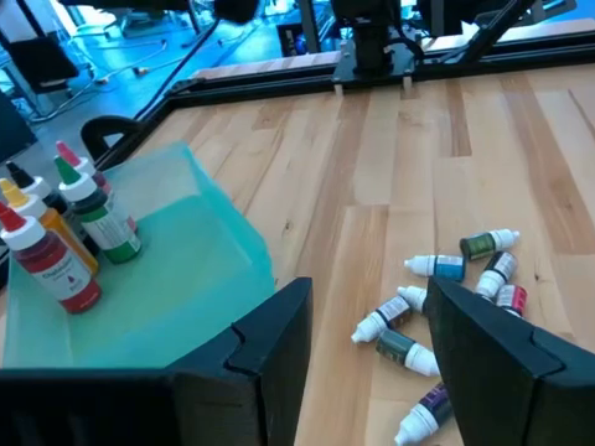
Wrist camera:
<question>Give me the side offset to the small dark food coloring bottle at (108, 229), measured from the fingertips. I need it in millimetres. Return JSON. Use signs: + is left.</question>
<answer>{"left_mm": 233}</answer>
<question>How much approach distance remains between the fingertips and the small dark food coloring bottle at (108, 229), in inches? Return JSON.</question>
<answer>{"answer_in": 10.5}</answer>
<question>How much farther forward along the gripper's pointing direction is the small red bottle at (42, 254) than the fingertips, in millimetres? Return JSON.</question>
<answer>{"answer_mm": 202}</answer>
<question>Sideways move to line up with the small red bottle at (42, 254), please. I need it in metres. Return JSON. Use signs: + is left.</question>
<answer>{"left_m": 0.252}</answer>
